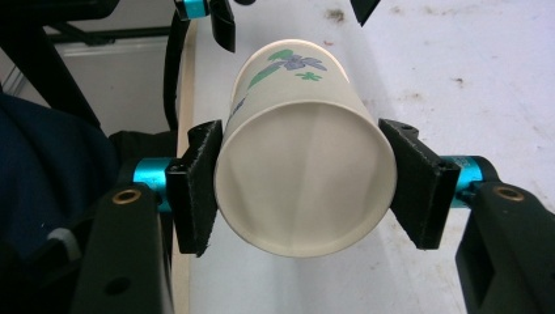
- camera depth of the point at [251, 17] (centimetres): 35
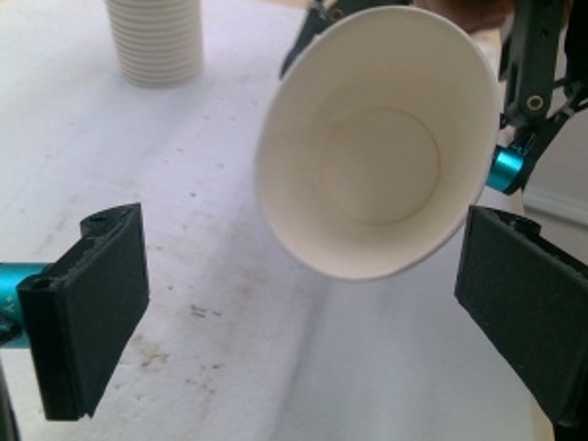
- camera depth of the point at [310, 406] (centimetres): 19
